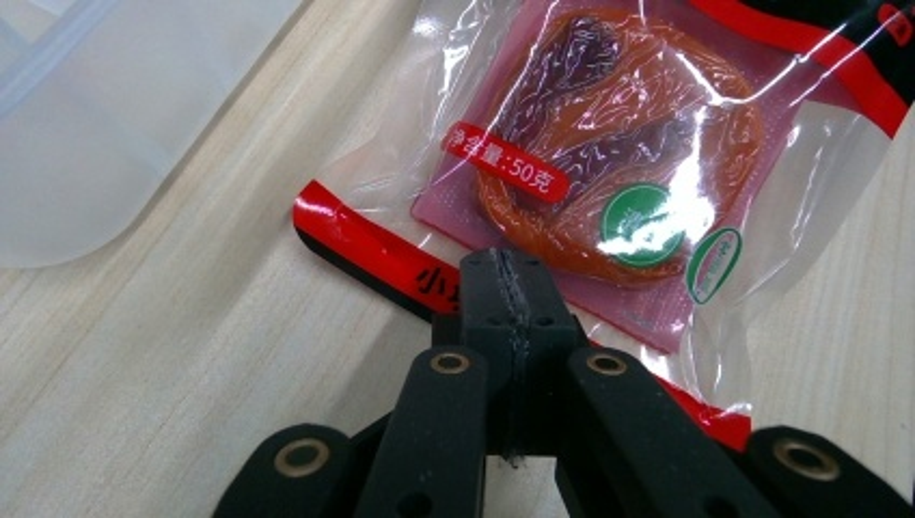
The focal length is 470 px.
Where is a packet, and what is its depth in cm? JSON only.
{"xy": [644, 139], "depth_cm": 10.6}
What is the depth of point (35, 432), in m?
0.10
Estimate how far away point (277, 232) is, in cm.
11.4
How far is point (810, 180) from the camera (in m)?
0.13
